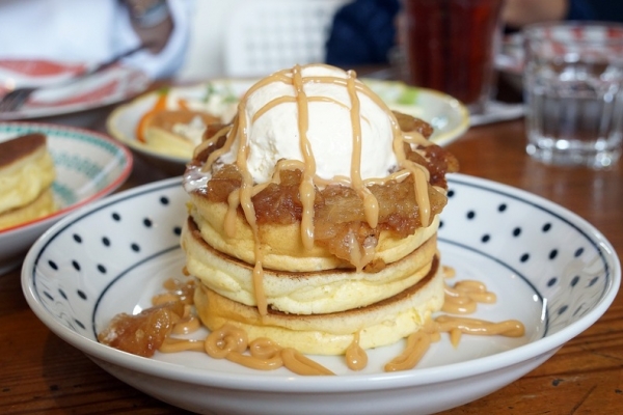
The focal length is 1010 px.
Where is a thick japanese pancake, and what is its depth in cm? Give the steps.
Pixel: (303, 282)
Edges: (189, 272), (422, 278)
Span in the image = √((422 − 189)² + (278 − 272)²) = 233 px
Real span ≈ 8.7 cm
Distance = focal length × real span / span in the image = 1010 × 8.7 / 233 = 37.7 cm
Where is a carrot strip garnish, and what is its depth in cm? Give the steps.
Pixel: (149, 114)
Edges: (136, 137), (167, 88)
Span in the image = √((167 − 136)² + (137 − 88)²) = 58 px
Real span ≈ 4.0 cm
Distance = focal length × real span / span in the image = 1010 × 4.0 / 58 = 69.7 cm
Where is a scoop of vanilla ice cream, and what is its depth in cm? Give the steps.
Pixel: (320, 130)
Edges: (239, 115), (390, 134)
Span in the image = √((390 − 239)² + (134 − 115)²) = 152 px
Real span ≈ 5.7 cm
Distance = focal length × real span / span in the image = 1010 × 5.7 / 152 = 37.9 cm
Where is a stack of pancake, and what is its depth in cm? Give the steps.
Pixel: (317, 217)
Edges: (308, 65), (325, 354)
Span in the image = √((325 − 308)² + (354 − 65)²) = 289 px
Real span ≈ 10.8 cm
Distance = focal length × real span / span in the image = 1010 × 10.8 / 289 = 37.7 cm
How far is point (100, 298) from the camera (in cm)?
41.6
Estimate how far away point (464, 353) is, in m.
0.38
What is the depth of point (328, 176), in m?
0.37
